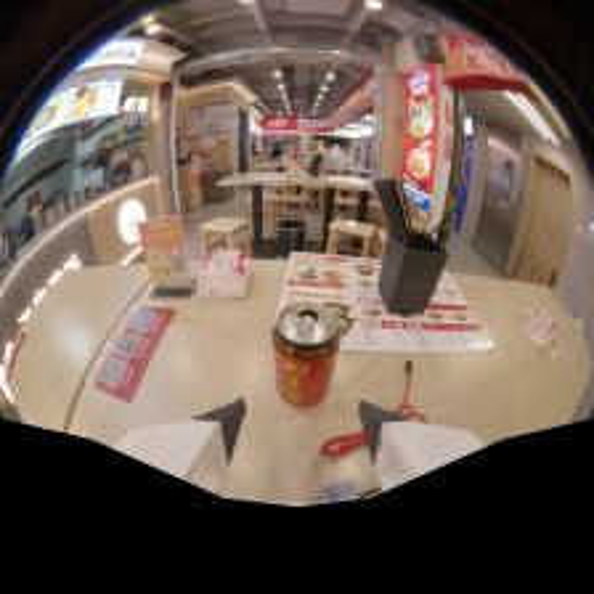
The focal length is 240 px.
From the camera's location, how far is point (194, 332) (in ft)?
1.091

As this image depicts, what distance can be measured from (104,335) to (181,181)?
4047 mm

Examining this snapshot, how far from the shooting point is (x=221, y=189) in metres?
3.965

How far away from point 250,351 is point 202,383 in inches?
3.17

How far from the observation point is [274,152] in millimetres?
5696

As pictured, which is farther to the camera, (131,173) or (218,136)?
(218,136)

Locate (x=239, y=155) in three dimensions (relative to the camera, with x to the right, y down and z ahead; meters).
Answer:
(-1.354, -3.406, 4.611)

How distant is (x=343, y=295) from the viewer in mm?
420

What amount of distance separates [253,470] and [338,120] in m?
6.993

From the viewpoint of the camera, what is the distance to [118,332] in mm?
313

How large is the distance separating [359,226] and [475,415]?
1566 millimetres

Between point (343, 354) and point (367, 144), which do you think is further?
point (367, 144)

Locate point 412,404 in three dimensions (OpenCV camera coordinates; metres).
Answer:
(0.145, 0.133, 0.244)

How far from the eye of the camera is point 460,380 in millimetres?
264

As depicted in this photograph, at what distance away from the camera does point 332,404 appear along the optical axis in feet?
0.822

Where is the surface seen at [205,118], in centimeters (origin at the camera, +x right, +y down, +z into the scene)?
(-190.0, -375.4, 337.5)

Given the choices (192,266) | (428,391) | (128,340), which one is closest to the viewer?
(428,391)

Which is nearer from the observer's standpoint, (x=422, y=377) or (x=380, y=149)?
(x=422, y=377)

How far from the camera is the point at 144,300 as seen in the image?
1.273 feet

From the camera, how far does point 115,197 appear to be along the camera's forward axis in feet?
4.412

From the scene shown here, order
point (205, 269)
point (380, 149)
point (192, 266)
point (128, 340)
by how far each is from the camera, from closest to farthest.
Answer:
point (128, 340), point (205, 269), point (192, 266), point (380, 149)

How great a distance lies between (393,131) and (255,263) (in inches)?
106.77

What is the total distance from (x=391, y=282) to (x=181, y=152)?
4154 millimetres
